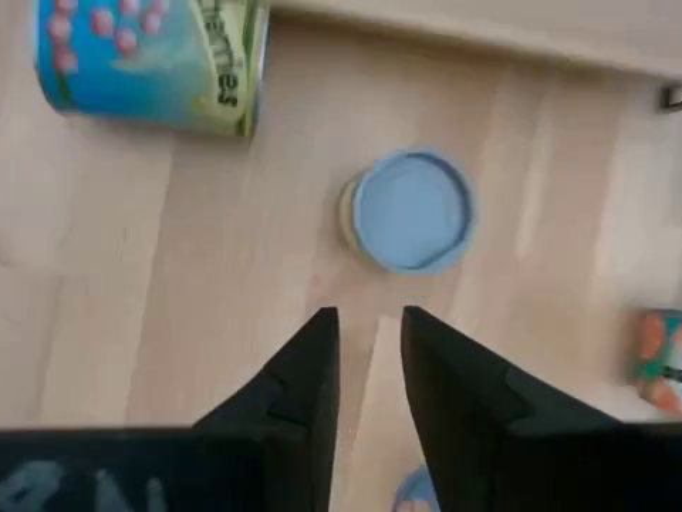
Operator: How far into the scene is the spot at pixel x=540, y=455, counting from the camera in centimeters?
Robot: 5.1
Operator: Looking at this photo, would you say the spot at pixel x=662, y=221 is nearer to the camera than the spot at pixel x=47, y=118? Reply YES or NO.
Robot: NO
Operator: The spot at pixel x=297, y=349 and the spot at pixel x=351, y=350: how much farther off is the second one in centimeters?
Robot: 20.9
Operator: What's the depth of the spot at pixel x=593, y=332 in this frame in centimeters?
Robot: 32.0
Operator: does the spot at pixel x=361, y=327 sit further than 60 cm away from the lens
Reply YES or NO.
Robot: NO
